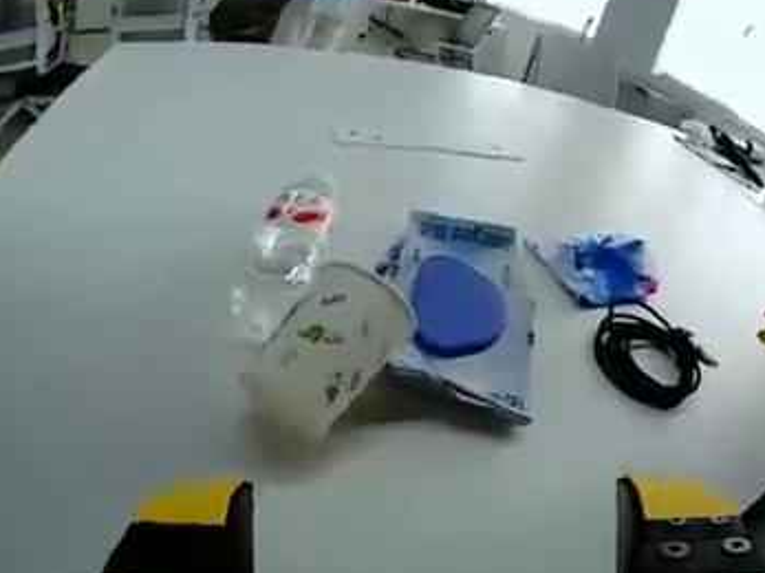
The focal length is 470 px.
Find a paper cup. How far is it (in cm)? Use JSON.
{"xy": [336, 340], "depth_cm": 22.7}
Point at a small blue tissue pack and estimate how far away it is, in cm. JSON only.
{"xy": [468, 351], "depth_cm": 32.8}
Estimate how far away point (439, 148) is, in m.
0.642
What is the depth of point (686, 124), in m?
1.616
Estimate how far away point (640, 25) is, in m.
2.766
